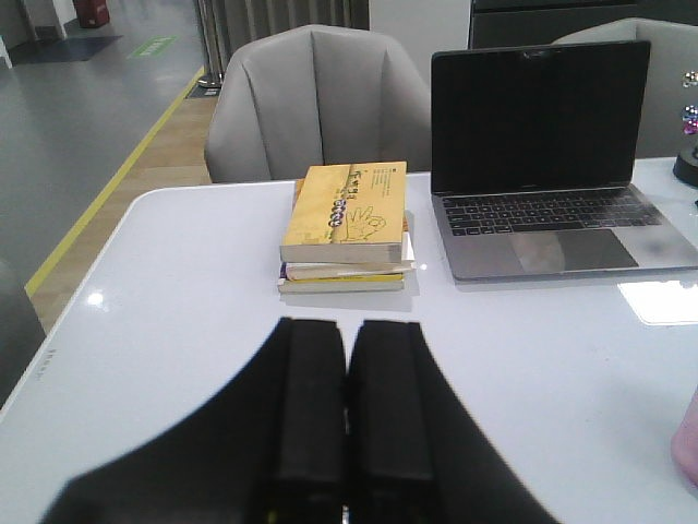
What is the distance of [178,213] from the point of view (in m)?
0.833

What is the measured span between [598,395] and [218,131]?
804 mm

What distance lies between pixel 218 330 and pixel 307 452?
55.5cm

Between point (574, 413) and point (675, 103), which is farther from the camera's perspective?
point (675, 103)

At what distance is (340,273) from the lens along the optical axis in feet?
2.106

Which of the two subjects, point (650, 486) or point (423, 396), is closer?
point (423, 396)

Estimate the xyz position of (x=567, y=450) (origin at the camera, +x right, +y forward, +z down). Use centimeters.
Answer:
(18.5, 45.8, 18.0)

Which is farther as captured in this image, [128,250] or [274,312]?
[128,250]

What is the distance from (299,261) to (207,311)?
123 millimetres

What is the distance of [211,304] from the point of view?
0.647 metres

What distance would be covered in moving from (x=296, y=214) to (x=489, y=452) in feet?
2.033

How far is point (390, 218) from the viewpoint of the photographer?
2.151ft

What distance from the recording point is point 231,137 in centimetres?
104.8

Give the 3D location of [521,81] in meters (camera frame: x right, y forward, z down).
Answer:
(0.240, 0.749, -0.218)

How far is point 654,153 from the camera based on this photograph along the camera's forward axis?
104.4 cm

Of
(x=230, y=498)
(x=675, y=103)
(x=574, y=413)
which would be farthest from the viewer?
(x=675, y=103)

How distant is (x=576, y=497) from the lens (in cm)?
42.4

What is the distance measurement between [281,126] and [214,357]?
658mm

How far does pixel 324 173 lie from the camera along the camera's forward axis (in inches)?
30.81

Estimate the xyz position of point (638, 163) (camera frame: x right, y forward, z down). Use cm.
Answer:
(47.2, 88.2, -12.2)

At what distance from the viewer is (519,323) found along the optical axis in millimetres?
587

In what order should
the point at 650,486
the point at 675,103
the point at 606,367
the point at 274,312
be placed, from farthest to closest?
1. the point at 675,103
2. the point at 274,312
3. the point at 606,367
4. the point at 650,486

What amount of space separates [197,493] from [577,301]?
0.615 metres
